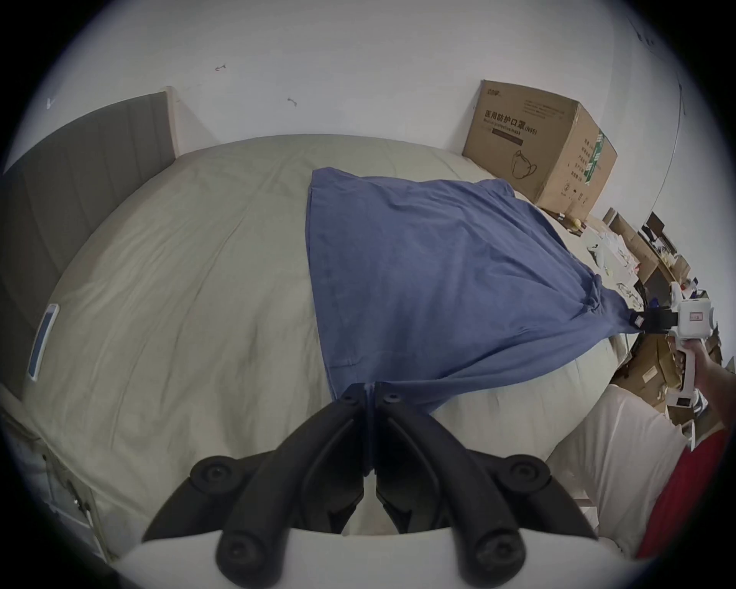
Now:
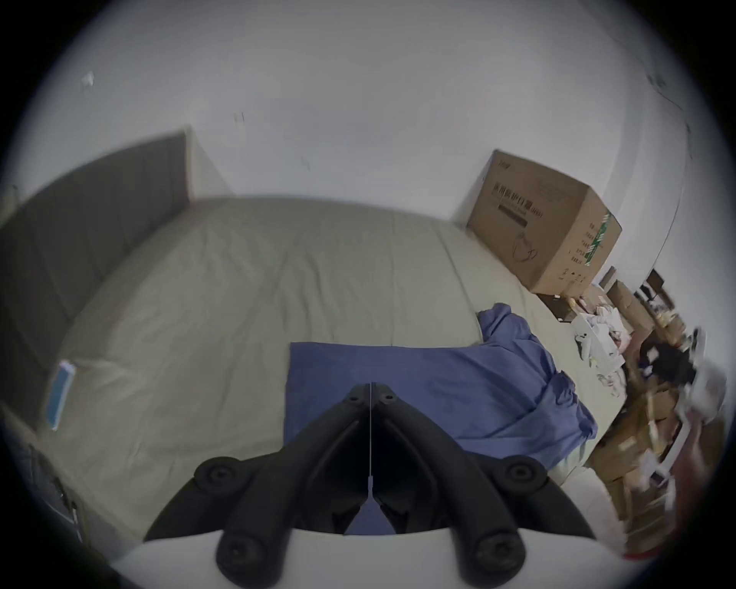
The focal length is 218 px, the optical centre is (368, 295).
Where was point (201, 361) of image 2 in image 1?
[190, 243]
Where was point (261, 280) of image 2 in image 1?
[259, 179]
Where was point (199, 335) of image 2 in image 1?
[190, 226]
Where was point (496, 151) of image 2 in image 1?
[483, 81]
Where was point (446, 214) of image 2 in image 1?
[440, 142]
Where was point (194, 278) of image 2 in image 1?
[186, 193]
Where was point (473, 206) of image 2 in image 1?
[467, 135]
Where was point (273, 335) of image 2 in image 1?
[274, 209]
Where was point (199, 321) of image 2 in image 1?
[192, 216]
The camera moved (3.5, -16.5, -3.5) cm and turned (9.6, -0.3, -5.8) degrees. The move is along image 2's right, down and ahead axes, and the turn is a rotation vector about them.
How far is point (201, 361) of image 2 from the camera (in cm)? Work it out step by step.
Match in image 1: (190, 243)
Lens distortion: too large to triangulate
Estimated depth ≈ 28.2 cm
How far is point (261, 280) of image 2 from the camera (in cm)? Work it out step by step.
Match in image 1: (259, 179)
Lens distortion: too large to triangulate
Estimated depth ≈ 45.6 cm
